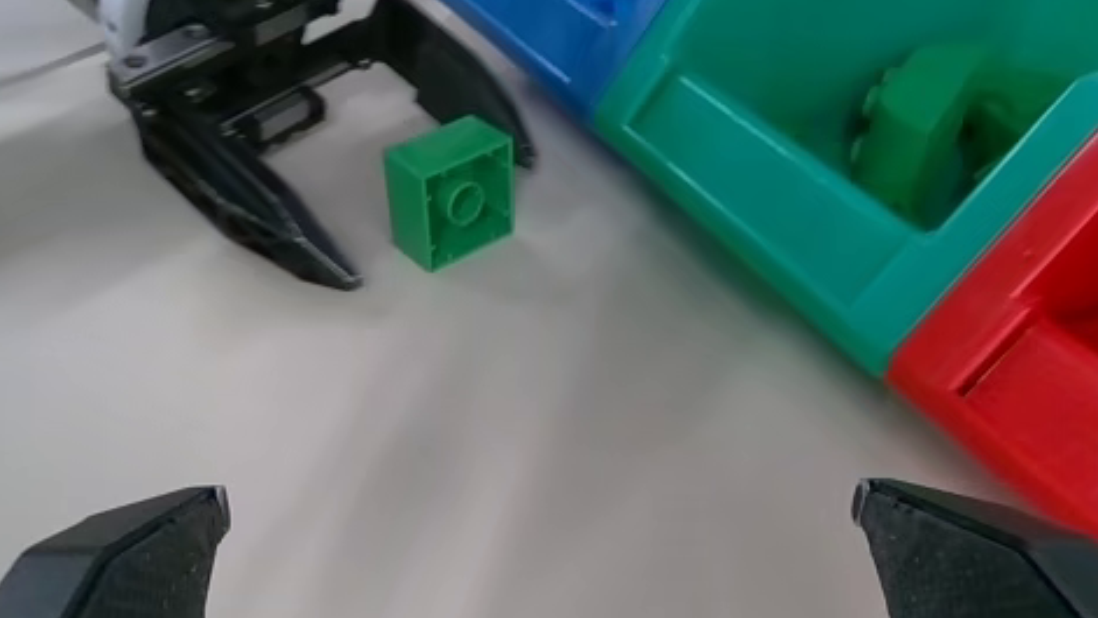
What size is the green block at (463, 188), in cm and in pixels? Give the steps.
True size ~ 3.7 cm
Edges: (392, 217), (511, 169)
Apparent size = sqrt((511 - 392)**2 + (217 - 169)**2) = 128 px
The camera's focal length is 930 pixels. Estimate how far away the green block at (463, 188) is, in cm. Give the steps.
Distance = focal length * true size / apparent size = 930 * 3.7 / 128 = 26.9 cm
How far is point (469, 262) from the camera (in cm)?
28.3
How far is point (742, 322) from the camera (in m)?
0.258
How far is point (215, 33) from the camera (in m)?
0.262
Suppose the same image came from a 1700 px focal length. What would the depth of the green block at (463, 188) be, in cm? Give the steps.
Distance = focal length * true size / apparent size = 1700 * 3.7 / 128 = 49.1 cm
